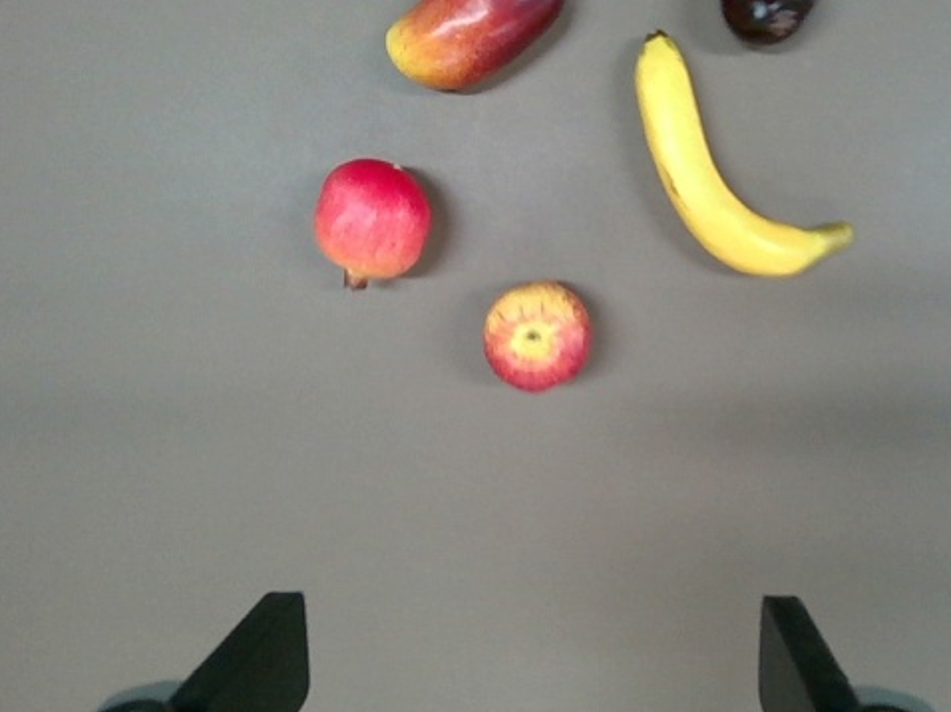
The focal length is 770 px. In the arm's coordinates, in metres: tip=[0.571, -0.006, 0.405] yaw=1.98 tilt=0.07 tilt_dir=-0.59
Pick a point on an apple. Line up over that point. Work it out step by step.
Apple: at (538, 337)
Going straight down, the gripper lands at: (602, 358)
Offset right in the picture ≈ -0.039 m
Offset up in the picture ≈ 0.023 m
Picture right, in the arm's axes = (cos(yaw), sin(yaw)) = (cos(1.98), sin(1.98)) = (-0.398, 0.917)
Picture up, in the arm's axes = (-sin(yaw), cos(yaw)) = (-0.917, -0.398)
Move = offset right × picture right + offset up × picture up = -0.039 × (-0.398, 0.917) + 0.023 × (-0.917, -0.398) = (-0.006, -0.045) m
Target = tip + move = (0.571, -0.006) + (-0.006, -0.045) = (0.565, -0.051) m
Distance to move = √((-0.006)² + (-0.045)²) = 0.045 m
Lined up before moving (within 0.02 m)? 0.045 ≥ 0.02, so no
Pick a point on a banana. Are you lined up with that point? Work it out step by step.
Banana: at (707, 178)
Going straight down, the gripper lands at: (602, 358)
Offset right in the picture ≈ 0.072 m
Offset up in the picture ≈ 0.124 m
Picture right, in the arm's axes = (cos(yaw), sin(yaw)) = (cos(1.98), sin(1.98)) = (-0.398, 0.917)
Picture up, in the arm's axes = (-sin(yaw), cos(yaw)) = (-0.917, -0.398)
Move = offset right × picture right + offset up × picture up = 0.072 × (-0.398, 0.917) + 0.124 × (-0.917, -0.398) = (-0.142, 0.017) m
Target = tip + move = (0.571, -0.006) + (-0.142, 0.017) = (0.429, 0.011) m
Distance to move = √((-0.142)² + 0.017²) = 0.143 m
Lined up (within 0.02 m)? 0.143 ≥ 0.02, so no
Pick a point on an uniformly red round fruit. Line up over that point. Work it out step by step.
Uniformly red round fruit: at (371, 221)
Going straight down, the gripper lands at: (602, 358)
Offset right in the picture ≈ -0.142 m
Offset up in the picture ≈ 0.100 m
Picture right, in the arm's axes = (cos(yaw), sin(yaw)) = (cos(1.98), sin(1.98)) = (-0.398, 0.917)
Picture up, in the arm's axes = (-sin(yaw), cos(yaw)) = (-0.917, -0.398)
Move = offset right × picture right + offset up × picture up = -0.142 × (-0.398, 0.917) + 0.100 × (-0.917, -0.398) = (-0.035, -0.170) m
Target = tip + move = (0.571, -0.006) + (-0.035, -0.170) = (0.536, -0.176) m
Distance to move = √((-0.035)² + (-0.170)²) = 0.174 m
Lined up before moving (within 0.02 m)? 0.174 ≥ 0.02, so no
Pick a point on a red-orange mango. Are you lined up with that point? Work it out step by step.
Red-orange mango: at (474, 18)
Going straight down, the gripper lands at: (602, 358)
Offset right in the picture ≈ -0.074 m
Offset up in the picture ≈ 0.225 m
Picture right, in the arm's axes = (cos(yaw), sin(yaw)) = (cos(1.98), sin(1.98)) = (-0.398, 0.917)
Picture up, in the arm's axes = (-sin(yaw), cos(yaw)) = (-0.917, -0.398)
Move = offset right × picture right + offset up × picture up = -0.074 × (-0.398, 0.917) + 0.225 × (-0.917, -0.398) = (-0.177, -0.157) m
Target = tip + move = (0.571, -0.006) + (-0.177, -0.157) = (0.394, -0.163) m
Distance to move = √((-0.177)² + (-0.157)²) = 0.237 m
Lined up (within 0.02 m)? 0.237 ≥ 0.02, so no
